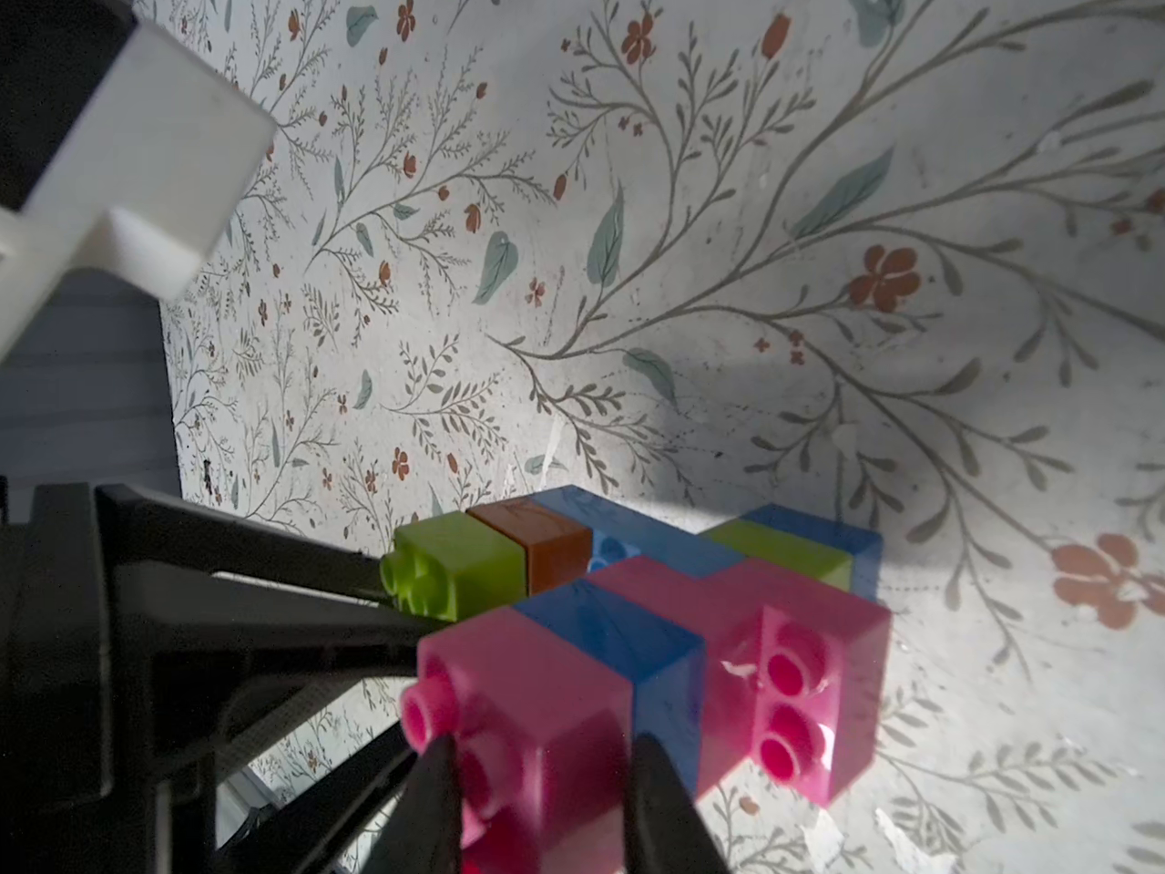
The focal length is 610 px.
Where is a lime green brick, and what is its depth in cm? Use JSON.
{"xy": [454, 569], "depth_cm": 13.3}
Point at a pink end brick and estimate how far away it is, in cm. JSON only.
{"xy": [534, 705], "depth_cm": 8.7}
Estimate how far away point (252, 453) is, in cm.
48.0
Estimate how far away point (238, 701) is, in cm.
9.4
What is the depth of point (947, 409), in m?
0.144
